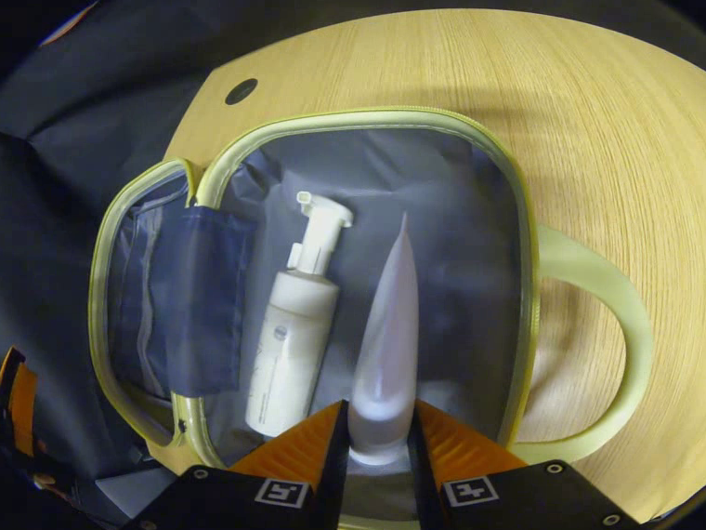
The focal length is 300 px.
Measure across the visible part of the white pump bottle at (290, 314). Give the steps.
Real size ≈ 4.5 cm
Edge pixels: (267, 309), (331, 325)
Size in the image = √((331 - 267)² + (325 - 309)²) = 66 px
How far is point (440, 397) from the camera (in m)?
0.165
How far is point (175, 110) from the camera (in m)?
0.339
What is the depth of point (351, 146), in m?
0.178
